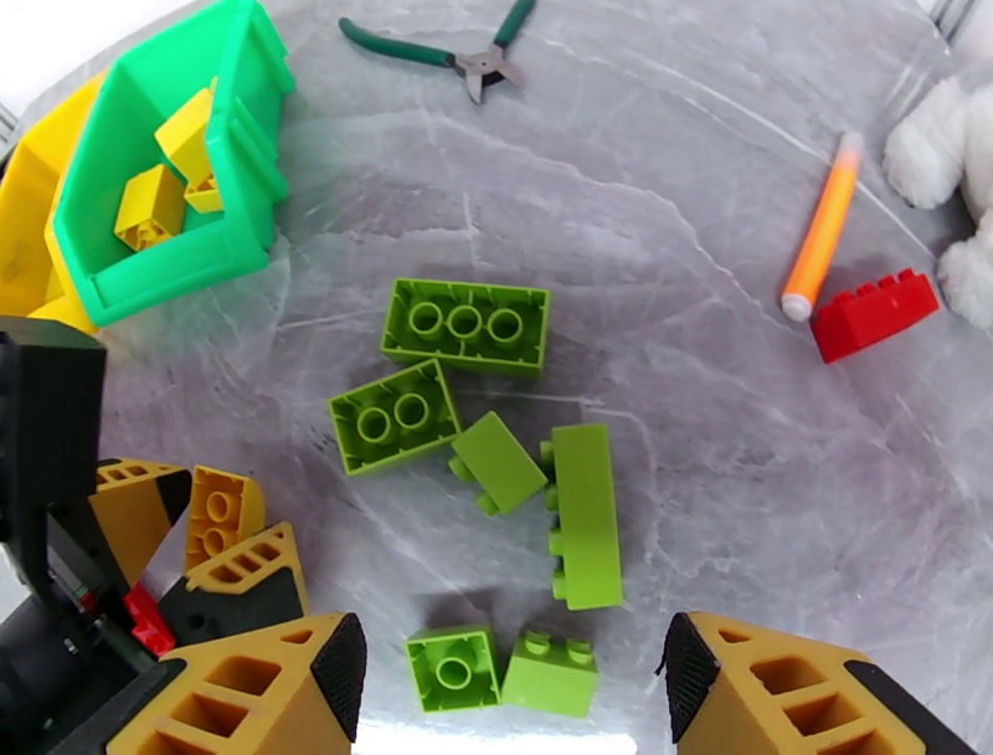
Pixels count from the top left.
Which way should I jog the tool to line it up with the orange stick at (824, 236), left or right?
Right

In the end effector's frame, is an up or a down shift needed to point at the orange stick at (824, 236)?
Up

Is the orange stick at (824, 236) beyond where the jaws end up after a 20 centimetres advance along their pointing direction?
No

